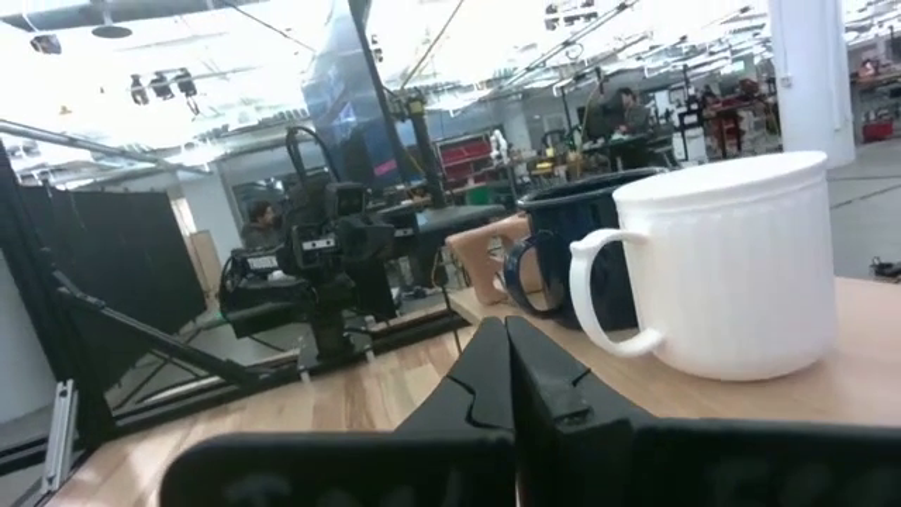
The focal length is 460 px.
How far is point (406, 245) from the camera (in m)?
0.688
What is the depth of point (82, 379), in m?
0.686
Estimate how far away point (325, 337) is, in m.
0.769
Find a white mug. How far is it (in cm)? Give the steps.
Position in the image: (725, 268)
Opposite edges: (569, 279), (833, 262)
Size in pixels = √((833 - 569)² + (279 - 262)²) = 265 px
Actual size ≈ 10.8 cm
Distance from the camera = focal length × actual size / size in pixels = 460 × 10.8 / 265 = 18.7 cm
